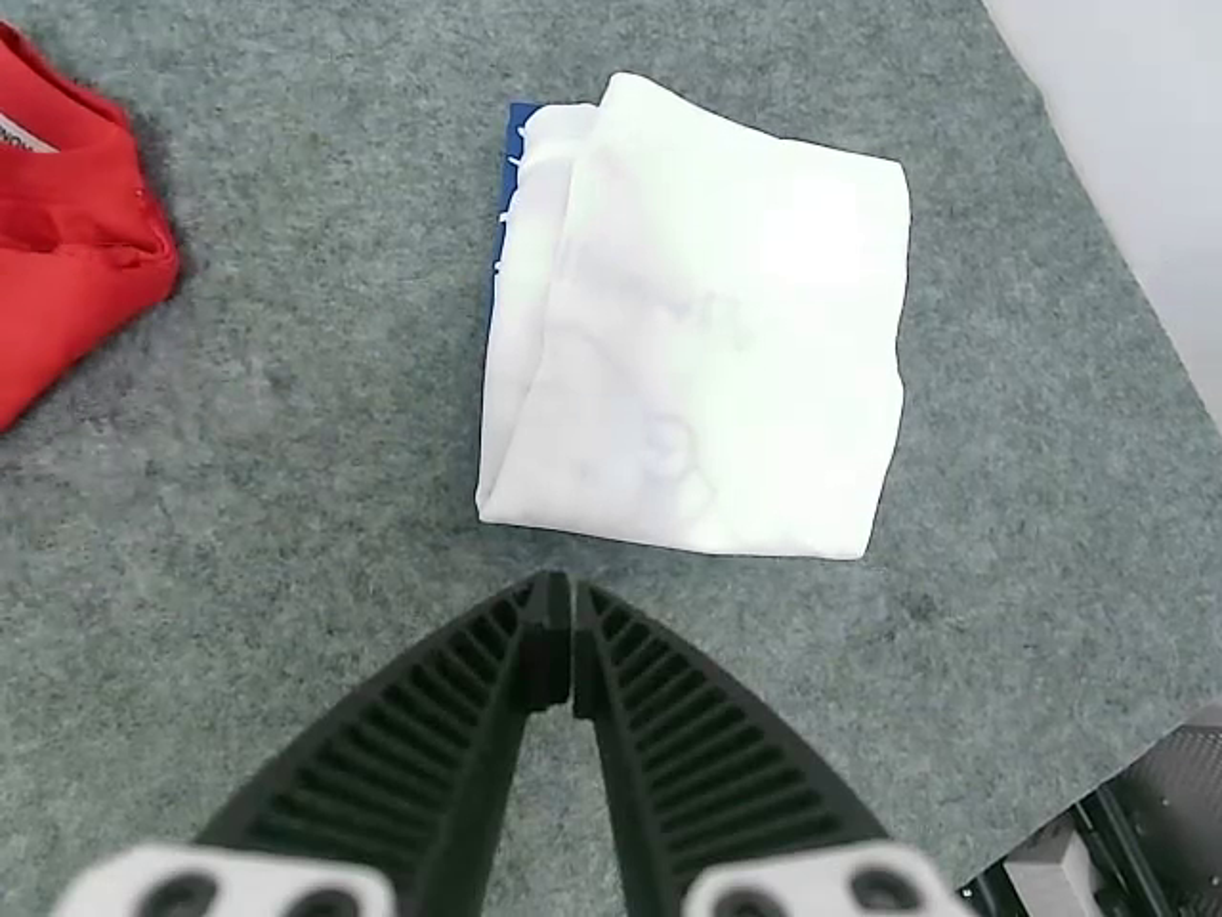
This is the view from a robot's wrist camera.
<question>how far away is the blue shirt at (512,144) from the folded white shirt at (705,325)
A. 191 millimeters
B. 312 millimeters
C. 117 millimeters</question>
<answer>C. 117 millimeters</answer>
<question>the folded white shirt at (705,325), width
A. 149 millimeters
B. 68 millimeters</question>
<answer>A. 149 millimeters</answer>
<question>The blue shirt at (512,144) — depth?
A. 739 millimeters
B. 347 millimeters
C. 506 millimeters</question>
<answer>B. 347 millimeters</answer>
